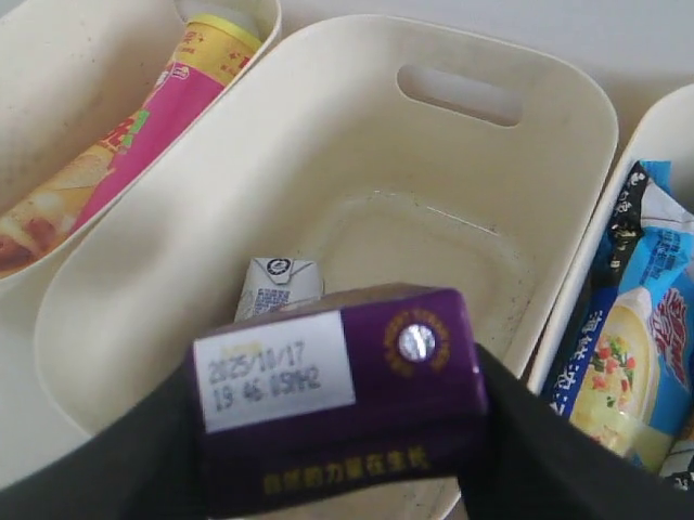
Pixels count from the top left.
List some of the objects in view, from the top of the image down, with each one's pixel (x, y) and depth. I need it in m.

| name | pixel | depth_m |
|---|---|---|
| pink yellow chip can | [211, 51] | 0.317 |
| beige plastic bin | [74, 69] | 0.384 |
| beige plastic bin | [666, 132] | 0.238 |
| beige plastic bin | [371, 150] | 0.357 |
| white small carton | [270, 284] | 0.306 |
| blue food packet | [626, 382] | 0.204 |

